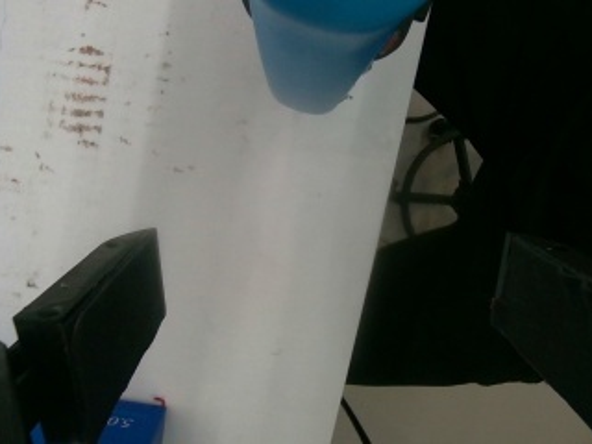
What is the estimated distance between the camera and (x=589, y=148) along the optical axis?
1.204 ft

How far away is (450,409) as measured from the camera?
1.137 metres

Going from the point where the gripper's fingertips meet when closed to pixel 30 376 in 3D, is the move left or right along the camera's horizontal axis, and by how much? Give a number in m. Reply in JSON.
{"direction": "left", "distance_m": 0.048}

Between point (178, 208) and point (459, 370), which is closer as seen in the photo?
point (178, 208)

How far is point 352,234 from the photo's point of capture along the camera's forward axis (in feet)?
1.056

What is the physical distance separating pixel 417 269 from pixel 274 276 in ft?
0.751

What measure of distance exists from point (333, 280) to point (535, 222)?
220 mm

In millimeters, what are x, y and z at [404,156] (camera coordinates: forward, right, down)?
(945, 252, -153)

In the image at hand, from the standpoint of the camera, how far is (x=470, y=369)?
1.470 ft

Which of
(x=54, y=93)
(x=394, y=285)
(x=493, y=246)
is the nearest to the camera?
(x=54, y=93)

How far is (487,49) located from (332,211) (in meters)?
0.276

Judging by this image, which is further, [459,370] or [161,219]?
[459,370]

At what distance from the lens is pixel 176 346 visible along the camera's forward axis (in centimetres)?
32.0

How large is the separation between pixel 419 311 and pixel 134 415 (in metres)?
0.312

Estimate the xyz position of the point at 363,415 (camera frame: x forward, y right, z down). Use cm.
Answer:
(112.2, 18.8, 54.1)

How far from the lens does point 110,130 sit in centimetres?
29.5

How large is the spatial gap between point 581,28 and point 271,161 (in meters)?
0.343

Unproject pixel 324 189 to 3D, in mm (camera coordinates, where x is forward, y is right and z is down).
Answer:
(315, 22, -25)

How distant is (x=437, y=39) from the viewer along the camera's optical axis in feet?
1.480

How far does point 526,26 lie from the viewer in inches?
16.42

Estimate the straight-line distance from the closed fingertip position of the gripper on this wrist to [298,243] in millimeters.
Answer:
205

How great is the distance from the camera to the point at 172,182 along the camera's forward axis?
0.996ft

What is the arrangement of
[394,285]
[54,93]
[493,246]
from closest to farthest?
[54,93] → [493,246] → [394,285]

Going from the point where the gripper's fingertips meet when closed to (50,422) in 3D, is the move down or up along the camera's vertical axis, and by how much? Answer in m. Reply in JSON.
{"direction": "down", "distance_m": 0.025}

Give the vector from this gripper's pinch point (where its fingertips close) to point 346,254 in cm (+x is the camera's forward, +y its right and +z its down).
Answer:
(21.0, 3.3, 1.8)

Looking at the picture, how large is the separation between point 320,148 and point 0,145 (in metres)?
0.237
